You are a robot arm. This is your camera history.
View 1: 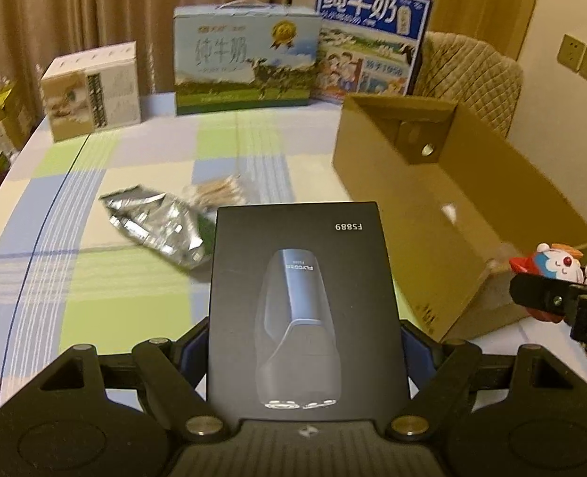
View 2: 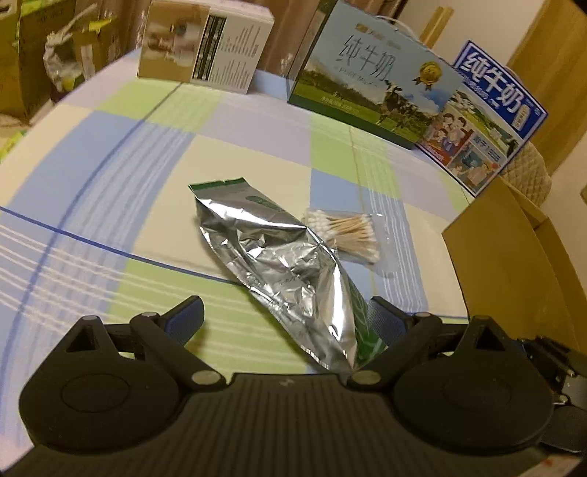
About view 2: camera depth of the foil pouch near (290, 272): 0.19 m.
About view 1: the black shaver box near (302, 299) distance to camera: 0.13 m.
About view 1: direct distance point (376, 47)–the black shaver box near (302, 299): 0.64 m.
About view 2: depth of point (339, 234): 0.25 m.
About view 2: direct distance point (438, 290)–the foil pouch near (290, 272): 0.20 m.
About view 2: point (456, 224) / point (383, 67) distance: 0.26 m.
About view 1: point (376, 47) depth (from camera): 0.61 m.
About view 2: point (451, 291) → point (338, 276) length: 0.20 m.
